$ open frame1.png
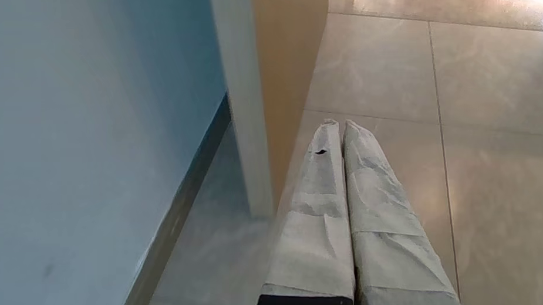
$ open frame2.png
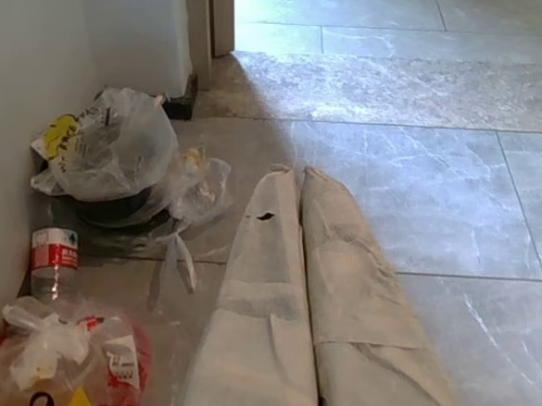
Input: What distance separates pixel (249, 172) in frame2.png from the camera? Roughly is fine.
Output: roughly 1112 millimetres
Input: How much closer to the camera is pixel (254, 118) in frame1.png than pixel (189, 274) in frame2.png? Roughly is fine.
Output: 277 millimetres
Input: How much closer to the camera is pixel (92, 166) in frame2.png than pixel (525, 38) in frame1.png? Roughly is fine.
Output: 553 millimetres
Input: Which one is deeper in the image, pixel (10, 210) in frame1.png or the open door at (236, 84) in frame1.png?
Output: the open door at (236, 84) in frame1.png
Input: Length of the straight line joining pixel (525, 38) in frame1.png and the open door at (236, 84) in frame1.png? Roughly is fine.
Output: roughly 1318 millimetres
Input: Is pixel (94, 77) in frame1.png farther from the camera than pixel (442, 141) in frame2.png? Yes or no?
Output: no
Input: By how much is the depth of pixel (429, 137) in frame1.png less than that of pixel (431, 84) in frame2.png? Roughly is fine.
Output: 286 millimetres
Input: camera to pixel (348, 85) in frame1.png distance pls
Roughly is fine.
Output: roughly 1224 millimetres
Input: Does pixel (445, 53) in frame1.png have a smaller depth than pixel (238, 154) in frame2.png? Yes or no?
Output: no
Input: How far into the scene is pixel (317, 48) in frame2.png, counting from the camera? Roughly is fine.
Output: roughly 1417 millimetres
